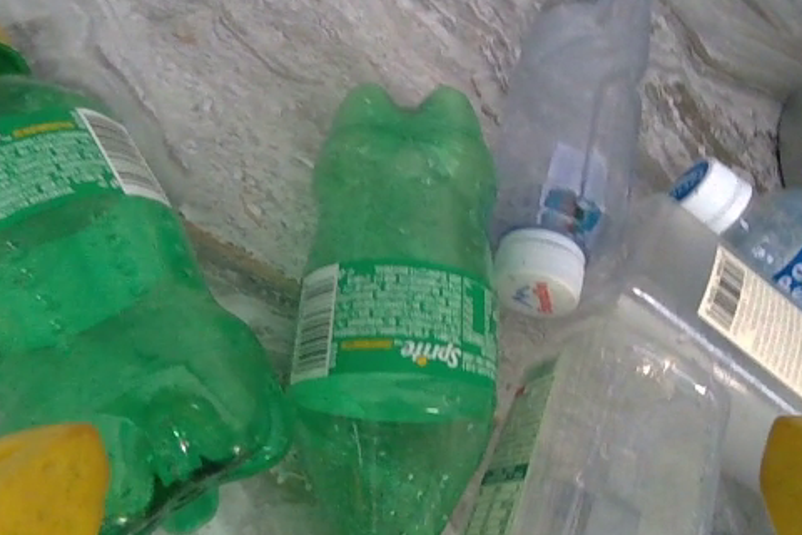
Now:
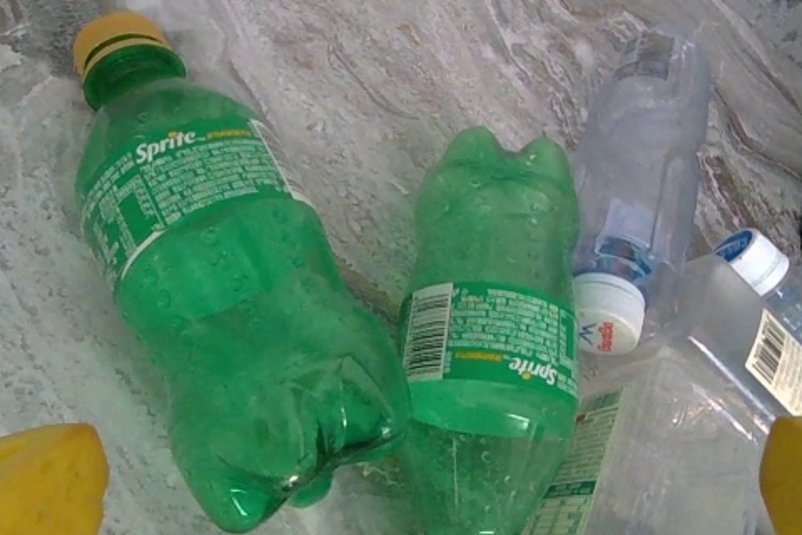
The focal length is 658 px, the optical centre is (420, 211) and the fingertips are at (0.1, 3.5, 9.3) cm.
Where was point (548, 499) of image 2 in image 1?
[486, 485]
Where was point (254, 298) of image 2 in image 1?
[73, 314]
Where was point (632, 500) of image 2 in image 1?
[570, 481]
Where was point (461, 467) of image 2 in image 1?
[362, 470]
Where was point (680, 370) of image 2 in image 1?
[625, 327]
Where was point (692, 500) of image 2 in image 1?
[643, 473]
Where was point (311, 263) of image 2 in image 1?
[149, 265]
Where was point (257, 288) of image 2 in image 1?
[76, 302]
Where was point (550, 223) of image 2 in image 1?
[450, 182]
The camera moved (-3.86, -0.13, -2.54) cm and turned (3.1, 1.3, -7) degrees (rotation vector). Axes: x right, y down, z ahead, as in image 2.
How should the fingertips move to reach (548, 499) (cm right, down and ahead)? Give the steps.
In image 1: (486, 485)
Lens distortion: small
Without the rotation = (486, 485) rotated by (-3.1, -1.3, 7) degrees = (436, 533)
Parallax in x = 436 - 548 = -112 px
Pixels from centre = 436 - 420 = 16 px
Depth = (focal length × move right - pixels from centre × move ahead) / parallax = (658 × (-3.86) - 16 × (-2.54)) / (-112) = (-2539.88 - (-40.64)) / (-112) = -2499.24 / (-112) = 22.3 cm
Right of the camera = (x - centre x) × depth / focal length = (548 - 420) × 22.3 / 658 = 4.3 cm
Down from the camera = (y - centre y) × depth / focal length = (499 - 211) × 22.3 / 658 = 9.8 cm
From the fingertips = (right, down, depth) - fingertips = (4.3, 9.8, 22.3) - (0.1, 3.5, 9.3) = (4.2, 6.3, 13.0) cm
Between the fingers? no
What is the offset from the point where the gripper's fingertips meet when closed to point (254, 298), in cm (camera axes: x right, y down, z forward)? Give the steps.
In image 1: (73, 314)
Lens distortion: small
Without the rotation = (73, 314) rotated by (-3.1, -1.3, 7) degrees = (38, 307)
Parallax in x = 38 - 254 = -216 px
Pixels from centre = 38 - 420 = -382 px
Depth = (focal length × move right - pixels from centre × move ahead) / parallax = (658 × (-3.86) - (-382) × (-2.54)) / (-216) = (-2539.88 - 970.28) / (-216) = -3510.16 / (-216) = 16.3 cm
Right of the camera = (x - centre x) × depth / focal length = (254 - 420) × 16.3 / 658 = -4.1 cm
Down from the camera = (y - centre y) × depth / focal length = (298 - 211) × 16.3 / 658 = 2.2 cm
From the fingertips = (right, down, depth) - fingertips = (-4.1, 2.2, 16.3) - (0.1, 3.5, 9.3) = (-4.2, -1.3, 7.0) cm
Between the fingers? no
